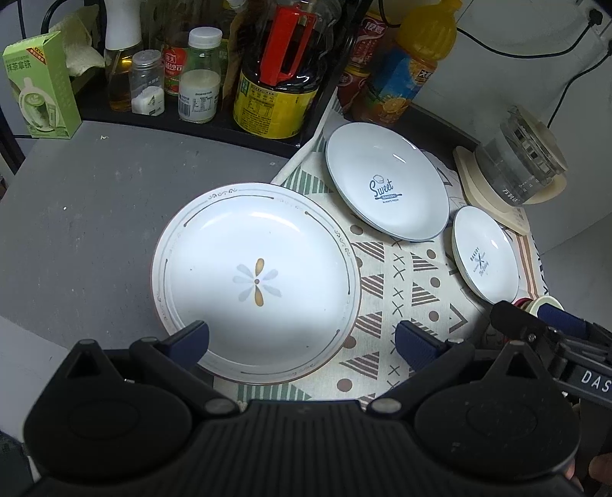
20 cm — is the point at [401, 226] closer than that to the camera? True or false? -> false
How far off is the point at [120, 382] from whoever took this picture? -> 5.9 cm
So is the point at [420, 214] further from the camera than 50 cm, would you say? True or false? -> false
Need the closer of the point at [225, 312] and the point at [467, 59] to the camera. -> the point at [225, 312]
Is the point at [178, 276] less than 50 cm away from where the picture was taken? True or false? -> true
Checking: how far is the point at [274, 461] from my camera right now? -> 4.3 cm
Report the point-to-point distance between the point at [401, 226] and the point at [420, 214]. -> 4.3 cm
